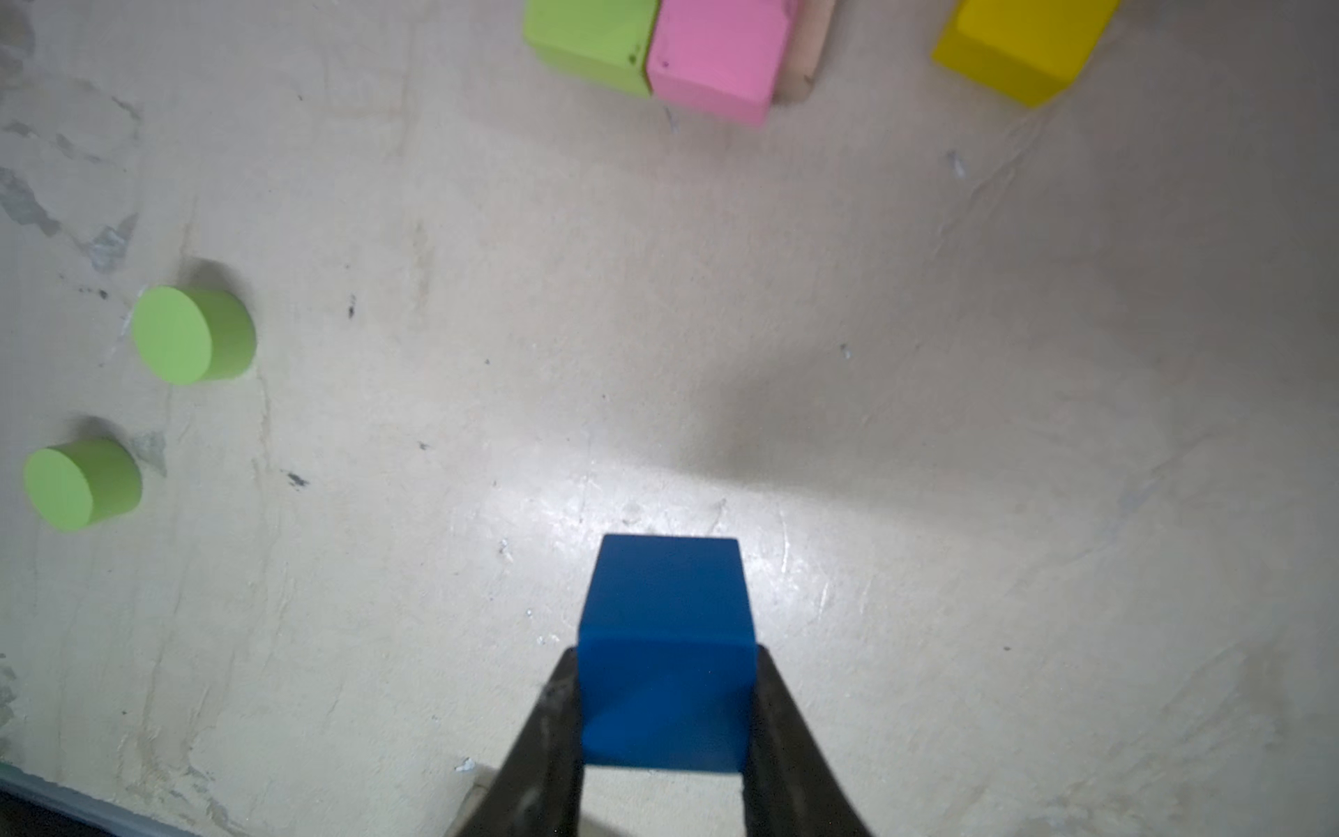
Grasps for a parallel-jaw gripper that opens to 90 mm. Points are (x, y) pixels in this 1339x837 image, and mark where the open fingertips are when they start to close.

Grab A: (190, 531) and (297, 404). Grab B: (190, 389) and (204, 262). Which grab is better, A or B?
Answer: B

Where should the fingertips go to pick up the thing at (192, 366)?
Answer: [[193, 252], [227, 412]]

